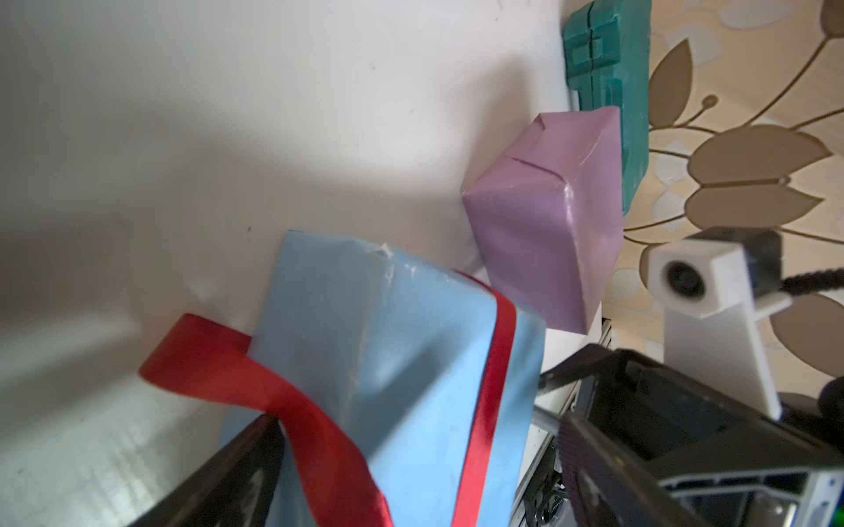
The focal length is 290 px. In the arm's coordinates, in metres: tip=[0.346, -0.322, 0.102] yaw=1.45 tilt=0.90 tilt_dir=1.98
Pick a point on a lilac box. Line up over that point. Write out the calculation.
Lilac box: at (548, 219)
Going straight down, the gripper lands at: (414, 425)
Error right in the image: about 0.135 m
Error up in the image: about 0.071 m
Image right, in the arm's axes = (cos(yaw), sin(yaw)) = (cos(1.45), sin(1.45)) = (0.121, 0.993)
Image up, in the arm's axes = (-sin(yaw), cos(yaw)) = (-0.993, 0.121)
Move = error right * image right + error up * image up = 0.135 * (0.121, 0.993) + 0.071 * (-0.993, 0.121) = (-0.054, 0.143) m
Target = tip + move = (0.346, -0.322) + (-0.054, 0.143) = (0.292, -0.179) m
Length of the move = sqrt((-0.054)^2 + 0.143^2) = 0.153 m
Lined up before the move (within 0.02 m)? 0.153 >= 0.02, so no
